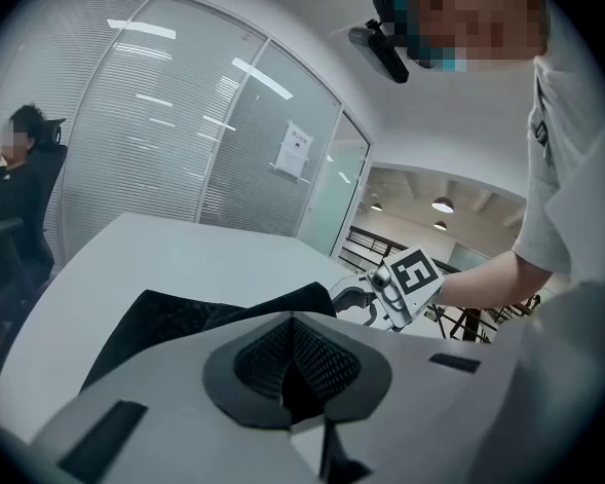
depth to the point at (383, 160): 2.24 m
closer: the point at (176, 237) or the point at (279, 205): The point at (176, 237)
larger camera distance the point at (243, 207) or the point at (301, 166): The point at (301, 166)
